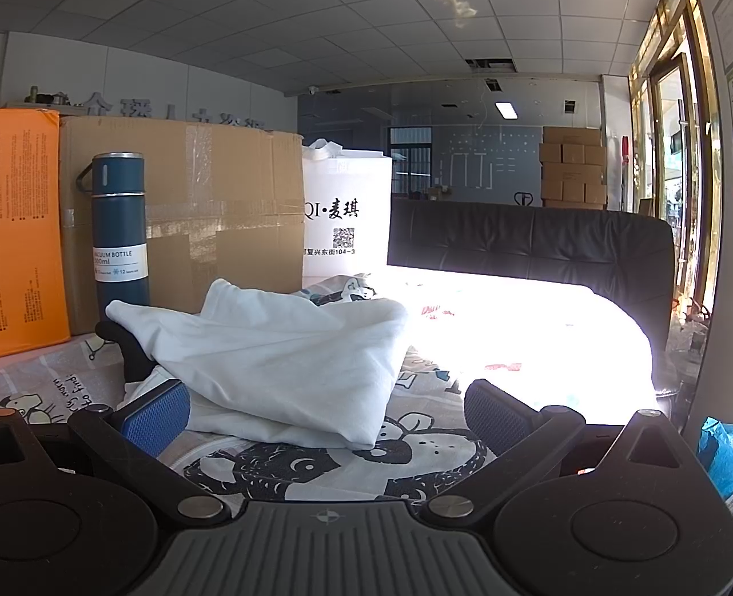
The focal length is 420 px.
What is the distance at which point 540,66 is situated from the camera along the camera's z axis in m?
4.138

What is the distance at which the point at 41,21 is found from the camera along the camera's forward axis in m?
2.311

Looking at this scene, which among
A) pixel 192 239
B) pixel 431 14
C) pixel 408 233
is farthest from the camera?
pixel 431 14

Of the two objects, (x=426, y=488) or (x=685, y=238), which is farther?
(x=685, y=238)

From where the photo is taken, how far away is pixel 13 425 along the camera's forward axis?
0.066 metres

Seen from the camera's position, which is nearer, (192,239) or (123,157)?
(123,157)

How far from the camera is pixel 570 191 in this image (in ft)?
11.528

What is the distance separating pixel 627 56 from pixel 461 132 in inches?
103.89

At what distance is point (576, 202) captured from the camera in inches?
137.56

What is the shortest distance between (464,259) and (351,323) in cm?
148.3

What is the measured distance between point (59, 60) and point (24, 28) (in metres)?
0.557

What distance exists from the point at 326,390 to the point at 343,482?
0.074m

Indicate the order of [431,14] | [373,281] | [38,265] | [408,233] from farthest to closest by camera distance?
[431,14] → [408,233] → [373,281] → [38,265]

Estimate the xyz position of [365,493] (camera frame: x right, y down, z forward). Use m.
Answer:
(0.001, 0.105, 0.214)

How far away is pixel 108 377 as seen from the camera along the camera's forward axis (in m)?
0.292

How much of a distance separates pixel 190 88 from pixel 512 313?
5.083 m

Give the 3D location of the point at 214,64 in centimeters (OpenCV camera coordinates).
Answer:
(-178.3, -282.3, 438.4)

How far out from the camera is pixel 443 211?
73.92 inches

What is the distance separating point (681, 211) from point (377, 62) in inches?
145.15

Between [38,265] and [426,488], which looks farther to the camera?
[38,265]

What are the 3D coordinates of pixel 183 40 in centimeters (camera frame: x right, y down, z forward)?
(-181.5, -263.6, 349.5)

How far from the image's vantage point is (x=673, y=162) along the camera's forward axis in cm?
298.3

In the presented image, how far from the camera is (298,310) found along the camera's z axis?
436mm
